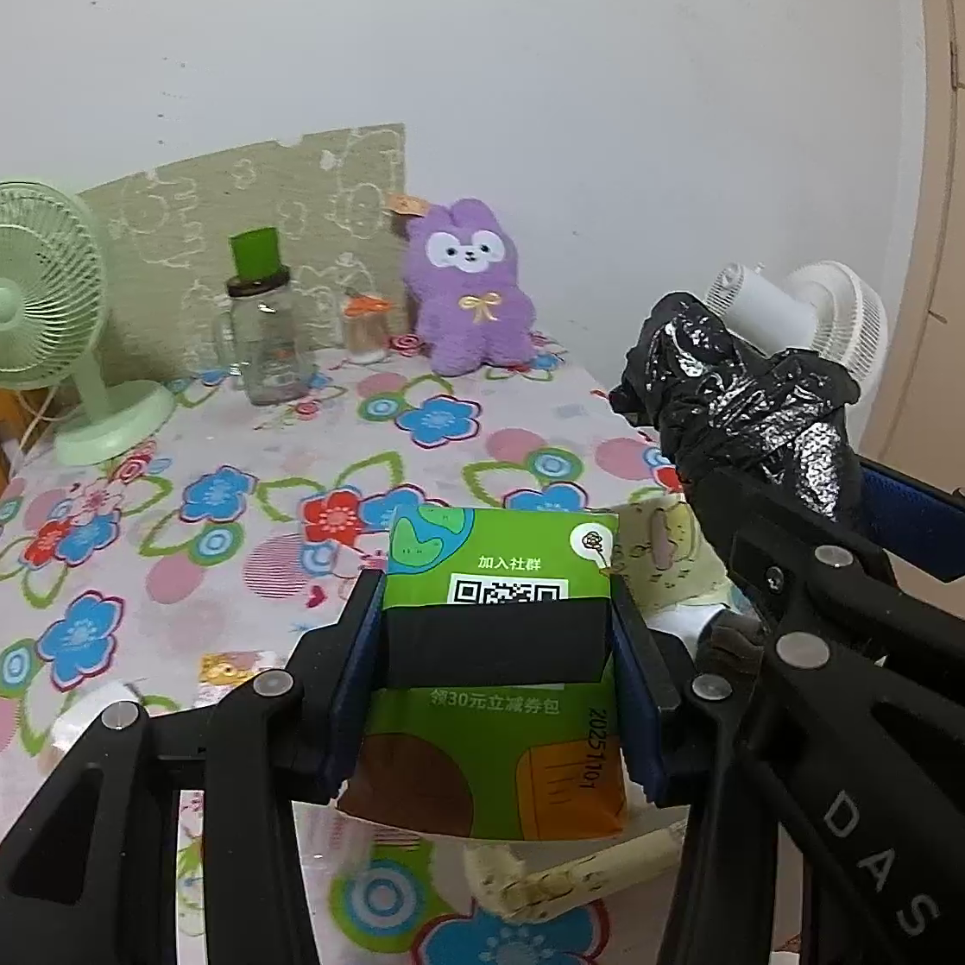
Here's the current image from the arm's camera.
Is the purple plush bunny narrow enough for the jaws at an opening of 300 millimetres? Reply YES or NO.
YES
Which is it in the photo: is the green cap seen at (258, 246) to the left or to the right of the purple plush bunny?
left
